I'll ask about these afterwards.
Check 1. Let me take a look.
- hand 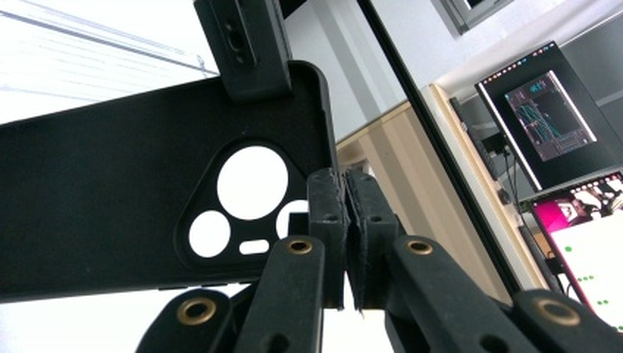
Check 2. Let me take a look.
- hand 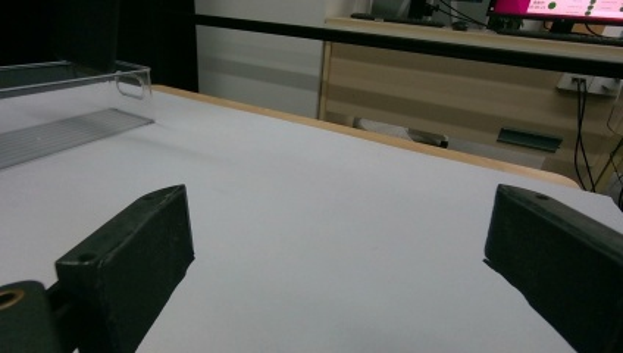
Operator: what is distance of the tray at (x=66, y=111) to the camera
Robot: 34 cm
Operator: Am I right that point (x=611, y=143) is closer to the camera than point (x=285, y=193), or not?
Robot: No
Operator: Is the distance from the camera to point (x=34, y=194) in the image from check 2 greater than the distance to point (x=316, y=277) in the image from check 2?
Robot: Yes
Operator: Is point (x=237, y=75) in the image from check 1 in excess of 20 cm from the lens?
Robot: No
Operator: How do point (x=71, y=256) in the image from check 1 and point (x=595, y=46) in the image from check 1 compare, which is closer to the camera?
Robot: Point (x=71, y=256) in the image from check 1
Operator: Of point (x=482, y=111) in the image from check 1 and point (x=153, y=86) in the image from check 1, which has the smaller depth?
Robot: Point (x=153, y=86) in the image from check 1
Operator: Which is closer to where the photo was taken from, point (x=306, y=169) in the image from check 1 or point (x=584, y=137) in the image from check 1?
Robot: Point (x=306, y=169) in the image from check 1
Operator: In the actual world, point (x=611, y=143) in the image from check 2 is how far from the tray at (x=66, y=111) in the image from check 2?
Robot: 160 cm
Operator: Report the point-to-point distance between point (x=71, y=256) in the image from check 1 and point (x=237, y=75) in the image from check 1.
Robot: 8 cm
